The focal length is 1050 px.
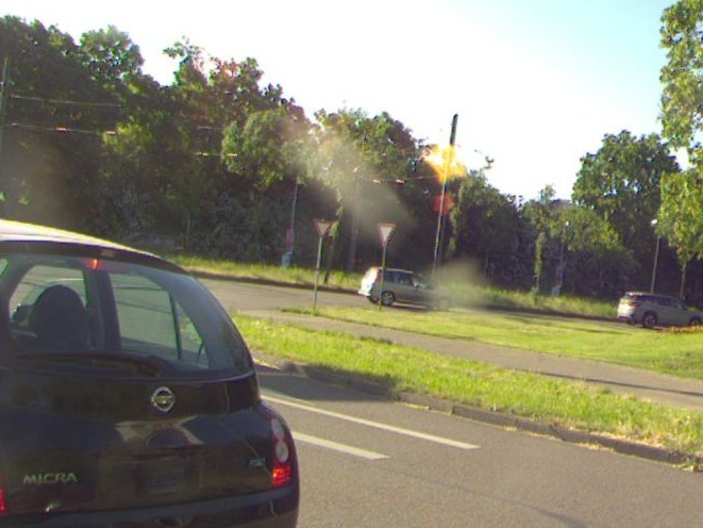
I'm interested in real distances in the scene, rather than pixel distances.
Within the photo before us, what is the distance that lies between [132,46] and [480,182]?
2986 cm

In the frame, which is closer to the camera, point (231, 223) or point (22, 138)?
point (22, 138)

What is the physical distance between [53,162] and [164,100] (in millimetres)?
10599

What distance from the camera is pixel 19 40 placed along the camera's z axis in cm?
7142

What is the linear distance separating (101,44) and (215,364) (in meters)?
77.1

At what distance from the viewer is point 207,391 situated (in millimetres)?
4280

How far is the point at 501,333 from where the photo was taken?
1260 inches

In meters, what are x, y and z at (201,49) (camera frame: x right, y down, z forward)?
(-10.27, -14.80, 80.41)

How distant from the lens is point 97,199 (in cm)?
7526

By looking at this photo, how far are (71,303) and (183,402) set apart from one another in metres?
1.08

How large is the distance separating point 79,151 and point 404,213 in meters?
22.0

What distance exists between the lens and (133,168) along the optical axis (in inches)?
3084

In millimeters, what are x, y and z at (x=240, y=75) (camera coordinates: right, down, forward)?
(-7699, -13455, 82391)

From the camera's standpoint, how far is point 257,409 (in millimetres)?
4494

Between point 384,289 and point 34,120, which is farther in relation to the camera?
point 34,120

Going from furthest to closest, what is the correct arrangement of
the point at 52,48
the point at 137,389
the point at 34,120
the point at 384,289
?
the point at 52,48, the point at 34,120, the point at 384,289, the point at 137,389

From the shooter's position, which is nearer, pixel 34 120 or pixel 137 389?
pixel 137 389

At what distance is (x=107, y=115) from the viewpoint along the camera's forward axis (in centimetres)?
7412

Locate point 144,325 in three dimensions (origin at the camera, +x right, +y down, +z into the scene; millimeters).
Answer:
(-765, 231, 4292)

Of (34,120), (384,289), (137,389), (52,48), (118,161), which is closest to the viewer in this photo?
(137,389)

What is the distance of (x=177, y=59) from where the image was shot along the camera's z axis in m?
79.9

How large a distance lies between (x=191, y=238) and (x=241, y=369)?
71.7m

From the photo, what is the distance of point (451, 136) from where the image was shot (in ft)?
163
